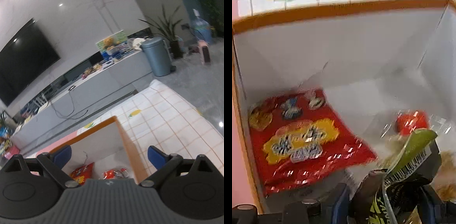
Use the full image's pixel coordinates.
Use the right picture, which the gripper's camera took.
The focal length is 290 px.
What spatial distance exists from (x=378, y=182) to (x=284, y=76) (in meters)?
0.181

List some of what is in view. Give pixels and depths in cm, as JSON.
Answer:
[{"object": "red snack bag", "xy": [303, 145], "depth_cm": 22.7}]

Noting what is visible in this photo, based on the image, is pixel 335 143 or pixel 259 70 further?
pixel 259 70

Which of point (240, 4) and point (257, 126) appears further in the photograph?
point (240, 4)

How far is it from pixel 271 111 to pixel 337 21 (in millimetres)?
101

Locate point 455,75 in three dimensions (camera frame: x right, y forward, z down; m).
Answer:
(0.117, 0.293, -0.039)

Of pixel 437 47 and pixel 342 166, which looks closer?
pixel 342 166

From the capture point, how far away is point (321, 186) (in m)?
0.224

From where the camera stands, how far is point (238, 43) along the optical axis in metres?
0.222

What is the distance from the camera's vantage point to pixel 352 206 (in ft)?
0.421

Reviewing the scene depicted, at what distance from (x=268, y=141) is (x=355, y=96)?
11.9cm

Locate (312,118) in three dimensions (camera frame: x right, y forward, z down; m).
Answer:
(-0.027, 0.253, 0.005)

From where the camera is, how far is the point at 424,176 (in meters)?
0.128

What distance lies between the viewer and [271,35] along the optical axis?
0.230m

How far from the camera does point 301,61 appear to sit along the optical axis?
0.887 feet

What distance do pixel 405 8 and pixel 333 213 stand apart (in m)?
0.213

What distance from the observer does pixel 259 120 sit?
0.846ft

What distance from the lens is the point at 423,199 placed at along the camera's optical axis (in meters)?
0.120
